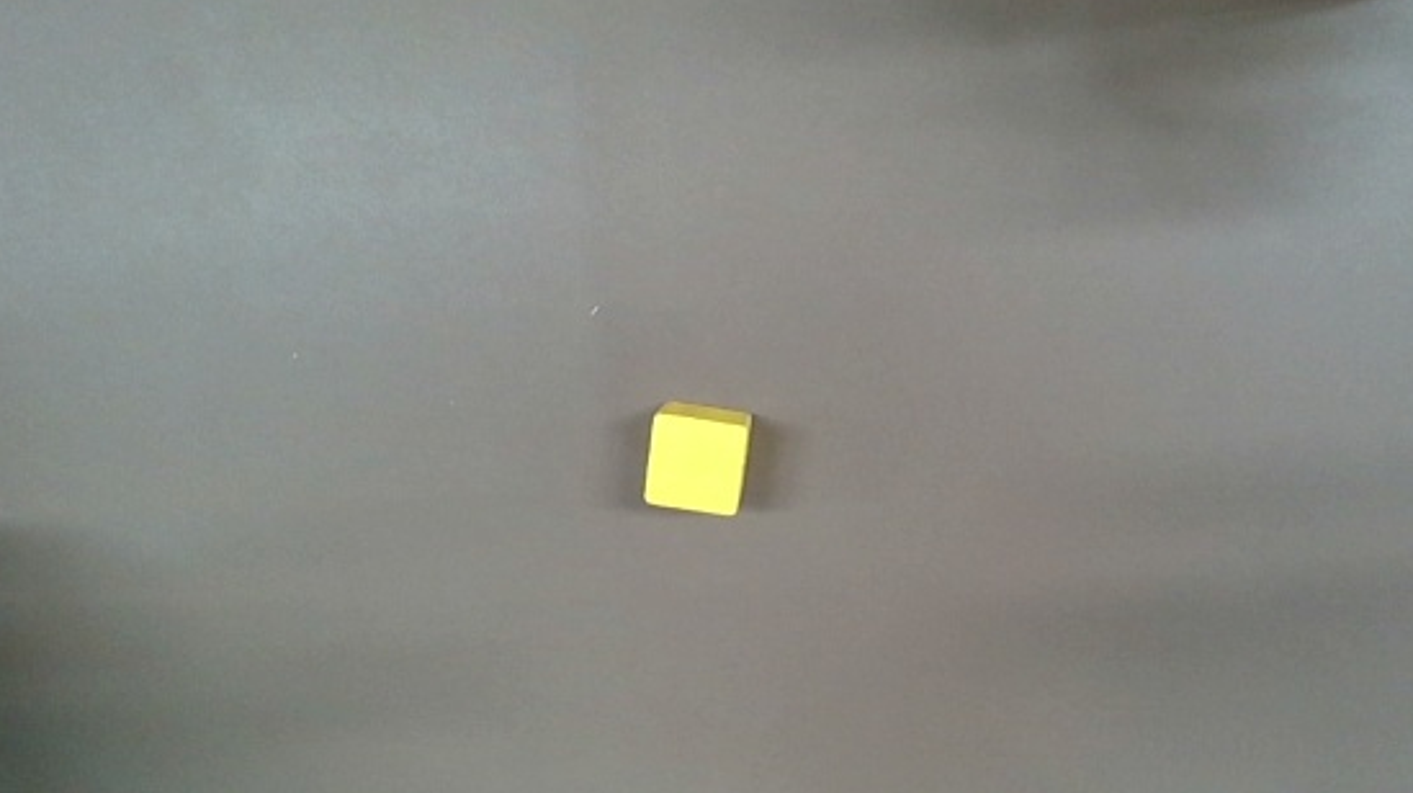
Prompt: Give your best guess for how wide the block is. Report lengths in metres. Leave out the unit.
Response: 0.051

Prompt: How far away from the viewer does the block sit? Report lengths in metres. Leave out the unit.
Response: 0.525

